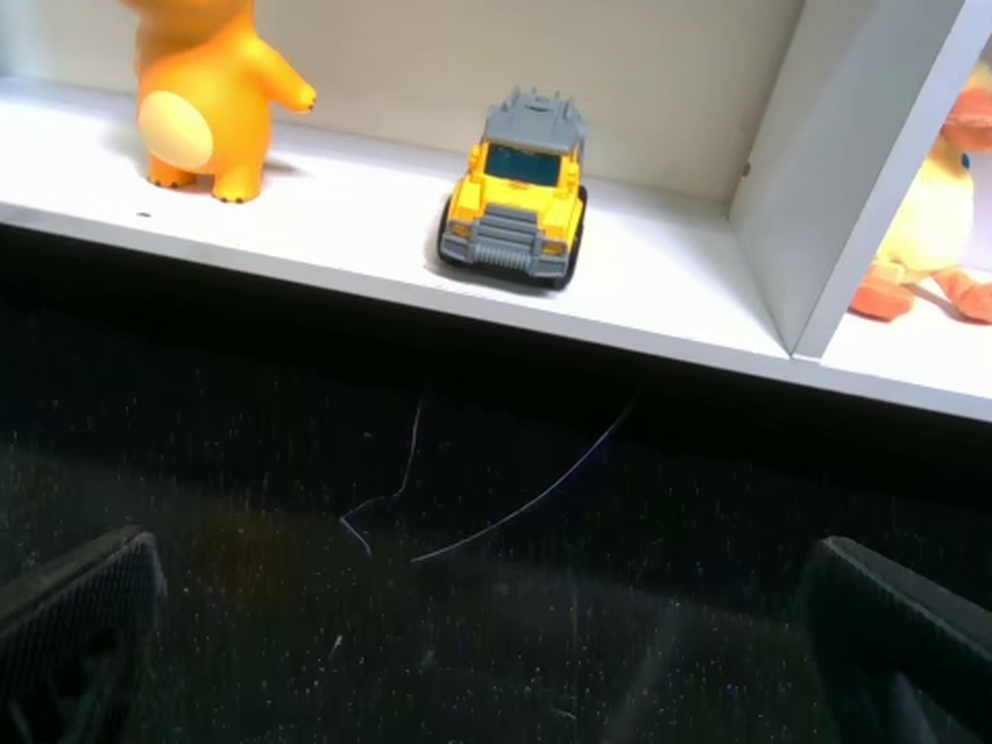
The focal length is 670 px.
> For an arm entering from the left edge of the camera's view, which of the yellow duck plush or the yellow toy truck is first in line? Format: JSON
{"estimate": "the yellow toy truck"}
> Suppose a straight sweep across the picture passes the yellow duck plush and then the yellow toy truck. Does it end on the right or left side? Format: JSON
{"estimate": "left"}
